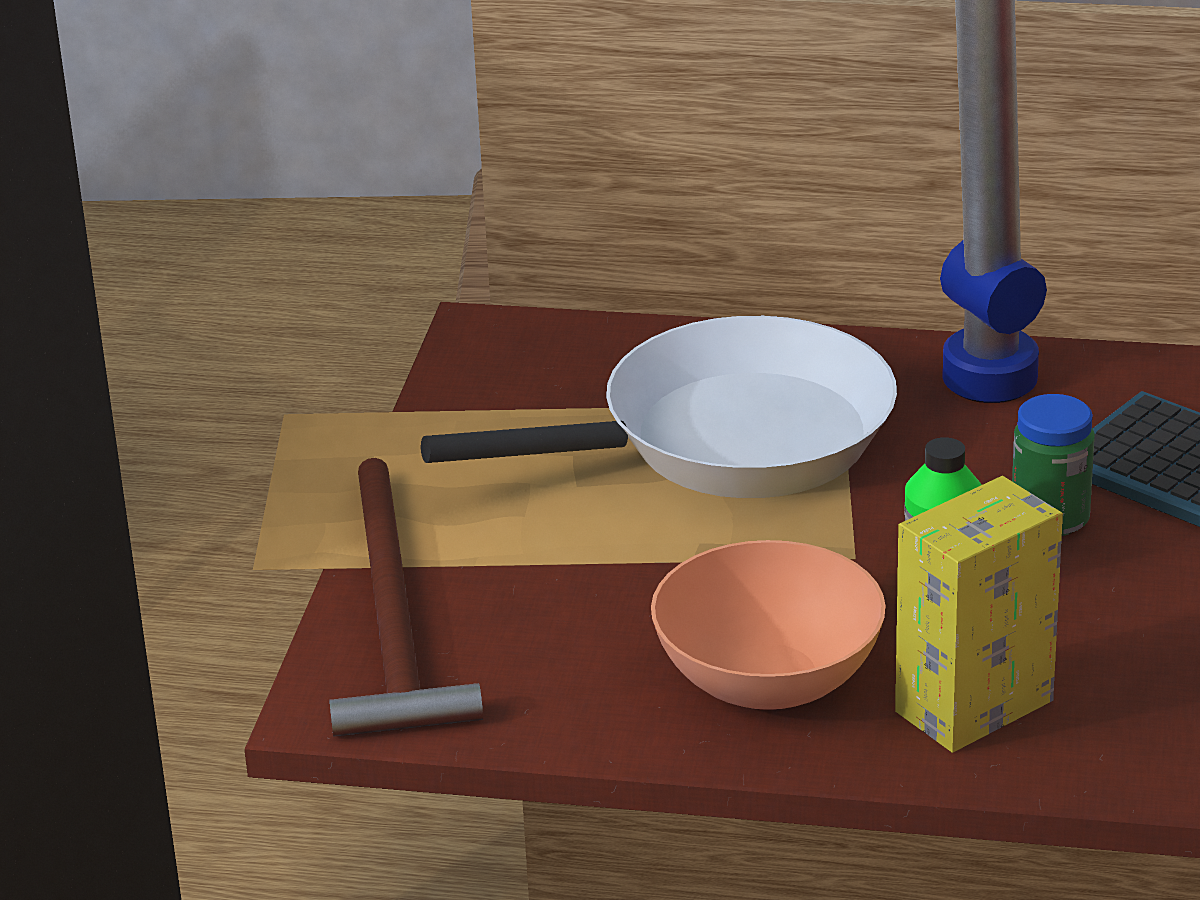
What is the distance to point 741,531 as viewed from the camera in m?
2.50

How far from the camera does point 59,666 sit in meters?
2.88

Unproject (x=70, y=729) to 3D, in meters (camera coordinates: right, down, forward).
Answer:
(-0.491, 0.259, 2.917)

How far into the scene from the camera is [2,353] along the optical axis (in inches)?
105.50

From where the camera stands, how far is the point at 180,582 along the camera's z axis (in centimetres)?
413.0

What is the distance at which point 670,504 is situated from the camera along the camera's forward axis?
253.8 centimetres

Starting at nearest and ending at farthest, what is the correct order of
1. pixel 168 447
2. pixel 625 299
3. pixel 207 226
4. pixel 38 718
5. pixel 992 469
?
1. pixel 992 469
2. pixel 38 718
3. pixel 625 299
4. pixel 168 447
5. pixel 207 226

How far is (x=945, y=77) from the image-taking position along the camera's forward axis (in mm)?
2880

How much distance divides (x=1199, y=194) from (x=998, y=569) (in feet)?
2.69

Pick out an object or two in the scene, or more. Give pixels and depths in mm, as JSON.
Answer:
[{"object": "hammer", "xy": [395, 634], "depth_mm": 2358}, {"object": "jar", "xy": [1056, 455], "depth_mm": 2431}]

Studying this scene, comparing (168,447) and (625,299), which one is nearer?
(625,299)

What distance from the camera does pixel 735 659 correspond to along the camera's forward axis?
2352 millimetres

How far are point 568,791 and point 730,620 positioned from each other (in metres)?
0.20

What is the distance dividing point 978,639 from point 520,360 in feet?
2.15

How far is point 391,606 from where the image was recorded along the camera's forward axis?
7.838ft

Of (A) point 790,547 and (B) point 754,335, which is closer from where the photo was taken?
(A) point 790,547

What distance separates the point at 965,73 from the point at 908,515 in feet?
1.22

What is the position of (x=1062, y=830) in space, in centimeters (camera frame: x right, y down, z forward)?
(32.4, 26.6, 219.9)
